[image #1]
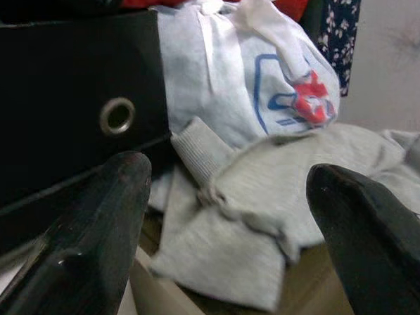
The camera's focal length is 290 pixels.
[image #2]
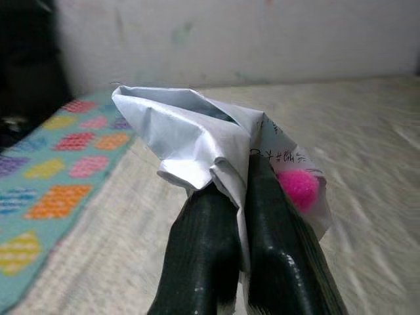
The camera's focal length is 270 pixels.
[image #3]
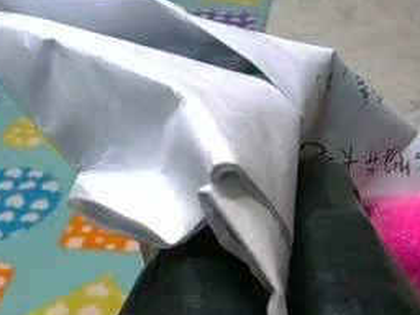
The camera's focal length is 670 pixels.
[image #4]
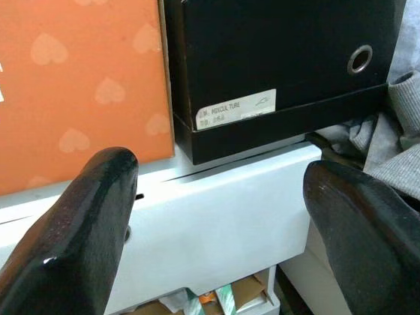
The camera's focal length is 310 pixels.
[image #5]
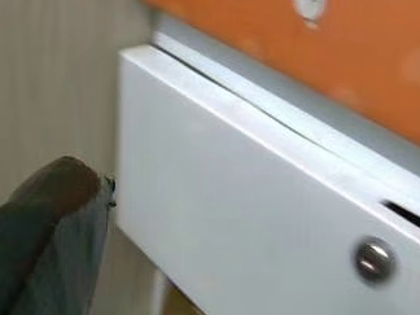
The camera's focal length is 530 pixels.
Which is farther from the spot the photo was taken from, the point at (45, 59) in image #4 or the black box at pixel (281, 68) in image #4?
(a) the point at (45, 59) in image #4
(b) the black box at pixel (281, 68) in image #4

b

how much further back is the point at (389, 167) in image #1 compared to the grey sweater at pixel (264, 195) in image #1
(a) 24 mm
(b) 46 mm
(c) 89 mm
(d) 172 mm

c

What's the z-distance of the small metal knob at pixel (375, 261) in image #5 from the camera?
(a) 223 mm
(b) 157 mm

a

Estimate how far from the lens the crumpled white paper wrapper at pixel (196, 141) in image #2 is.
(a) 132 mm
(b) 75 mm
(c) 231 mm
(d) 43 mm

b

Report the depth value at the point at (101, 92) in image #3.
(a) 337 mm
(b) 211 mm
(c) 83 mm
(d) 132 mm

c

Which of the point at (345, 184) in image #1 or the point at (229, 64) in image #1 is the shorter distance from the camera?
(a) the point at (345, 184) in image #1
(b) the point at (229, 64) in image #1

a

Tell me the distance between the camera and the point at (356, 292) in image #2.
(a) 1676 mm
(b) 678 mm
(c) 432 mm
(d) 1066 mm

c

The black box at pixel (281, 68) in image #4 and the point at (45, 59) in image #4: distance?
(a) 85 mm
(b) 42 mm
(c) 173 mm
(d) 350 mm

c

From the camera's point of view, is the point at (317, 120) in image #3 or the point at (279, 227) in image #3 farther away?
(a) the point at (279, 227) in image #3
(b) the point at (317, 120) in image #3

b

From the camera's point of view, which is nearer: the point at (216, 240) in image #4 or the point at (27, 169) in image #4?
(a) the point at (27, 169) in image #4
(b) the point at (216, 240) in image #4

a

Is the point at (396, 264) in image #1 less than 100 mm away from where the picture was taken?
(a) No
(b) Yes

b

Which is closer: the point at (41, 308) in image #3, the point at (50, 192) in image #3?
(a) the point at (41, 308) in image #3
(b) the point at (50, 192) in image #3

a

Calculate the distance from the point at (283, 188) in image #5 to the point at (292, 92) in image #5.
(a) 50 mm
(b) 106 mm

a

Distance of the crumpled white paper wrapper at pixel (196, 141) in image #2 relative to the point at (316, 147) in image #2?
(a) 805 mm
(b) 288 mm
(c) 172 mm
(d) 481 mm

a

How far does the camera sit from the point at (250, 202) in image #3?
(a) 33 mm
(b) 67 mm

b

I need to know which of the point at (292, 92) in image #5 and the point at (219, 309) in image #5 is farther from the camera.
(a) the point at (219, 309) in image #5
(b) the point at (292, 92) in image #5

a

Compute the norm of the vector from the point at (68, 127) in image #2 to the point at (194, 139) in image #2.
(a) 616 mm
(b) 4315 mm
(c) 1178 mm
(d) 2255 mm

c

